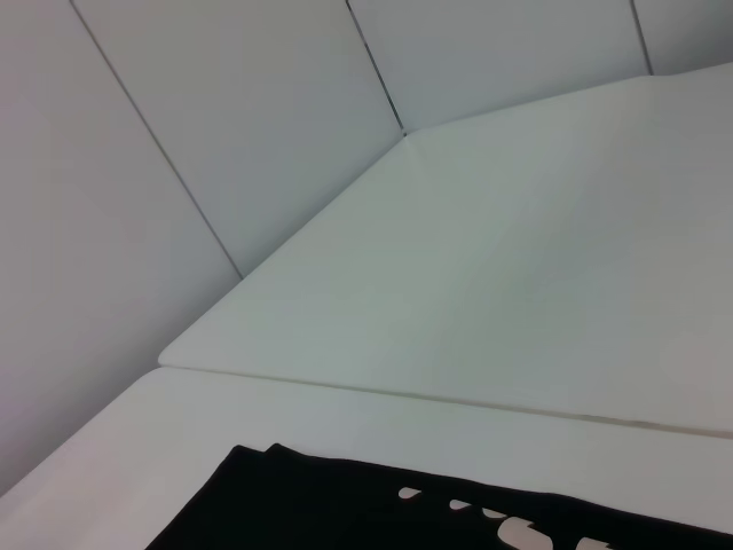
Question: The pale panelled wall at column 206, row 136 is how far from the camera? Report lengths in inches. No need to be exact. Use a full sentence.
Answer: The distance from the camera to the pale panelled wall at column 206, row 136 is 36 inches.

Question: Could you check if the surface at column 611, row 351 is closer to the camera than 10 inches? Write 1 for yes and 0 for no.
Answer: 0

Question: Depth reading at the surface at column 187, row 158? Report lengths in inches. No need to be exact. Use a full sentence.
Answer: Judging by eye, the surface at column 187, row 158 is 36 inches from the camera.

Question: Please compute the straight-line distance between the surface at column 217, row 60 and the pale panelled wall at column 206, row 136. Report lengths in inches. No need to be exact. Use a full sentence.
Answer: A string stretched from the surface at column 217, row 60 to the pale panelled wall at column 206, row 136 would measure 4 inches.

